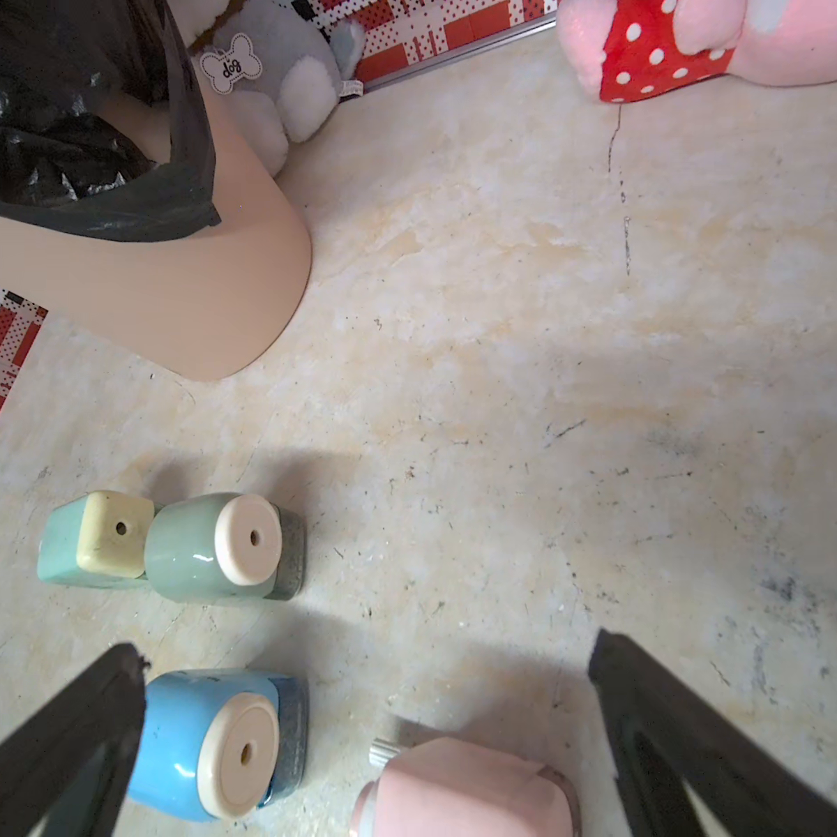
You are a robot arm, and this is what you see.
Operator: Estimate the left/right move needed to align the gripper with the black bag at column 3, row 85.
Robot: Maybe 0.169 m left.
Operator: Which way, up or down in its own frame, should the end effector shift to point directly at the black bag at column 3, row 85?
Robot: It's up.
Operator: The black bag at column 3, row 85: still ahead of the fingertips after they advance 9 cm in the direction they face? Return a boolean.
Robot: true
